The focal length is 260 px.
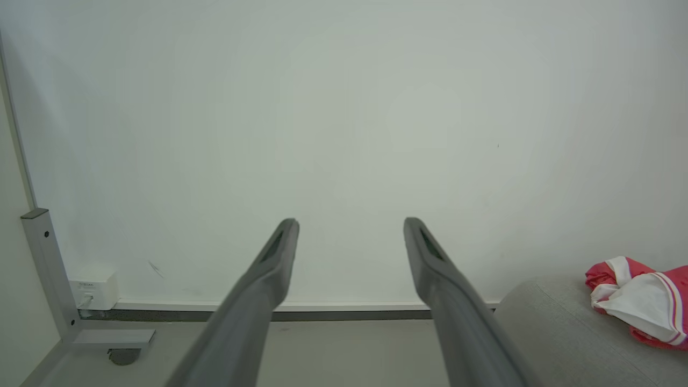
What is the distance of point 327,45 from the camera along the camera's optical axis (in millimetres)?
545

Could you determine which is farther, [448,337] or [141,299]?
[141,299]

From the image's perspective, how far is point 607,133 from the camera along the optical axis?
0.728 metres

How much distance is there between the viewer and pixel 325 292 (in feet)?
2.553

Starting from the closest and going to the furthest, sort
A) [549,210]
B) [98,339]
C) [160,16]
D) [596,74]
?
[160,16], [98,339], [596,74], [549,210]

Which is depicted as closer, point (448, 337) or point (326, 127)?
point (448, 337)

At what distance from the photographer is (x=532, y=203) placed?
780mm

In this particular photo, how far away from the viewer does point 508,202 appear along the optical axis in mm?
763

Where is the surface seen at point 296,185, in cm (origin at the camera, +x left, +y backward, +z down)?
(11.9, -64.5, -5.2)

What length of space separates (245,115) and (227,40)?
147 millimetres

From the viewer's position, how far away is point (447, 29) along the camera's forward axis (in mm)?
569

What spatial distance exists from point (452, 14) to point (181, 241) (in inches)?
32.76

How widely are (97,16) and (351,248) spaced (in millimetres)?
741

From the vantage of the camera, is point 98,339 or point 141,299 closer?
point 98,339

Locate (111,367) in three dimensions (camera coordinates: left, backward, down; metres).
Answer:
(0.541, -0.571, 0.372)

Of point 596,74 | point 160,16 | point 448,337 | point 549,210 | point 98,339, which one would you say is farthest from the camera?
point 549,210

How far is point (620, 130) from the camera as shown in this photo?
2.401ft

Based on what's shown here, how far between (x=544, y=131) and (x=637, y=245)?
27.54 inches

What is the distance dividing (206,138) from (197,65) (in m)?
0.147

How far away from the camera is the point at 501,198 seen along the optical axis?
754 mm

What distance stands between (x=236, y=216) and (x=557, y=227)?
98.2 centimetres

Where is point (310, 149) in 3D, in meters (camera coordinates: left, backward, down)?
(0.081, -0.619, -0.137)

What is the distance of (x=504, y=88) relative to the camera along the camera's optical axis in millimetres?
637
